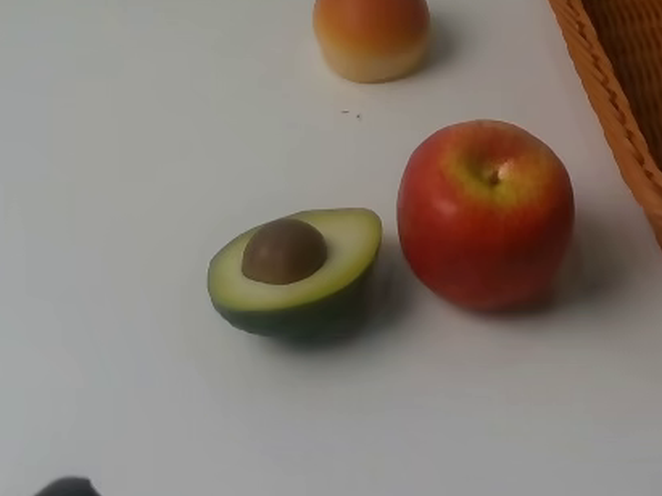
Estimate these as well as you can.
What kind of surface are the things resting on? They are resting on a plain, smooth, whitish surface.
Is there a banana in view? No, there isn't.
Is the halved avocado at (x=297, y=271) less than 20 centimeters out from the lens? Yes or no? no
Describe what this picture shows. A red apple, half an avocado with its pit, and part of a round golden-brown bun-like item sit on a pale surface, with the edge of a woven basket at the right.
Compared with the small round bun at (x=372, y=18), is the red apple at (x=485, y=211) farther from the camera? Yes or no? no
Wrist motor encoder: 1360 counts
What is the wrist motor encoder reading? 1360 counts
